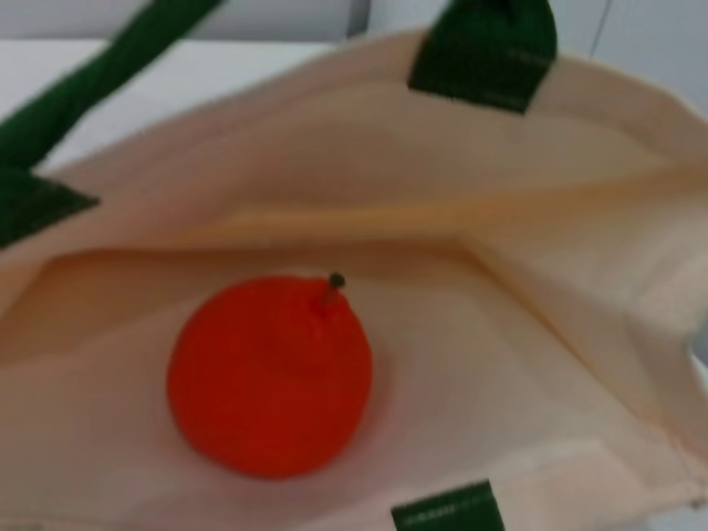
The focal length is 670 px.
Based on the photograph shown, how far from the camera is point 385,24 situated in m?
0.763

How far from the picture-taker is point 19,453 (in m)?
0.265

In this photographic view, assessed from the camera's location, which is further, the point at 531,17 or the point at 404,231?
the point at 404,231

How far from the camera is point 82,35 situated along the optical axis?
0.683 meters

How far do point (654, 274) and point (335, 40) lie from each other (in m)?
0.624

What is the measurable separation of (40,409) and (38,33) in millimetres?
516

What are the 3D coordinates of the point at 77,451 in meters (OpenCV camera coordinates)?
(-0.113, 0.074, 0.269)

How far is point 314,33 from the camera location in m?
0.781

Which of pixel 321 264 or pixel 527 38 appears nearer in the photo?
pixel 527 38

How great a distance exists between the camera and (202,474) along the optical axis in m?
0.267

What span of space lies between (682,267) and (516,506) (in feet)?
0.361

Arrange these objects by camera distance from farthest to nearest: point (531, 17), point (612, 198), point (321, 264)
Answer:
point (321, 264), point (612, 198), point (531, 17)

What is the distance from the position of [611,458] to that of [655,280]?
0.072m

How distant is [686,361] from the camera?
0.766 ft

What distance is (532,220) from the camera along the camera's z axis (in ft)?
1.025

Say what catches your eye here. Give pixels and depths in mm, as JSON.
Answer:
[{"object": "orange", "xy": [269, 376], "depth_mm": 259}]

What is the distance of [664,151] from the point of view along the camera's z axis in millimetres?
247

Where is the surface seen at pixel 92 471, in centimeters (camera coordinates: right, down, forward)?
(-10.4, 8.0, 26.2)
